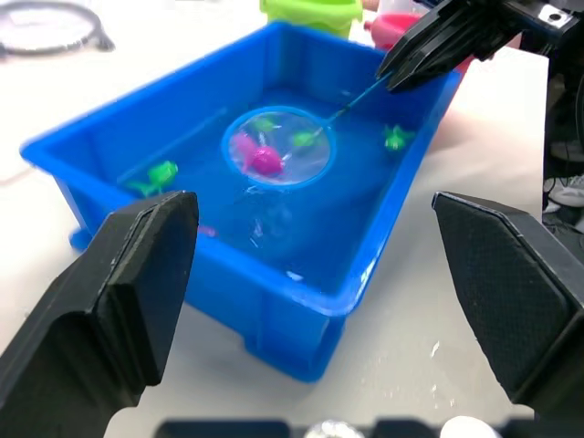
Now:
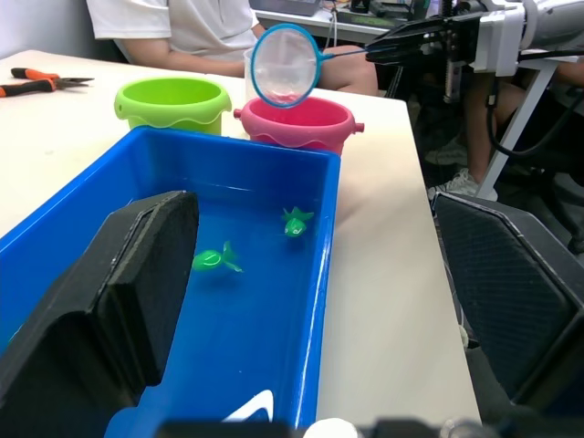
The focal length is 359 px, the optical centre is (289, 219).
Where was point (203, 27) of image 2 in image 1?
out of view
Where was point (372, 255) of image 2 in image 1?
hidden
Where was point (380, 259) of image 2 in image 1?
hidden
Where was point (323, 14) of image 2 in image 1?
out of view
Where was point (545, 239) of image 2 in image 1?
on the gripper
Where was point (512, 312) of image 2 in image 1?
on the gripper
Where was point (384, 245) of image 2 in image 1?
hidden
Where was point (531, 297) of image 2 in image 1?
on the gripper
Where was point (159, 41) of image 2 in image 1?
out of view
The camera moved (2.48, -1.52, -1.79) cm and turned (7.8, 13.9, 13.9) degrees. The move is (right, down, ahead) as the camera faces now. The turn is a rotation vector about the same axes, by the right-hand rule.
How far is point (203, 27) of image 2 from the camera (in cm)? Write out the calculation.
In image 1: out of view, so can't triangulate
Estimated depth ≈ 86.2 cm
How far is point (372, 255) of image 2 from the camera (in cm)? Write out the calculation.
In image 1: hidden, so can't triangulate
Estimated depth ≈ 32.9 cm
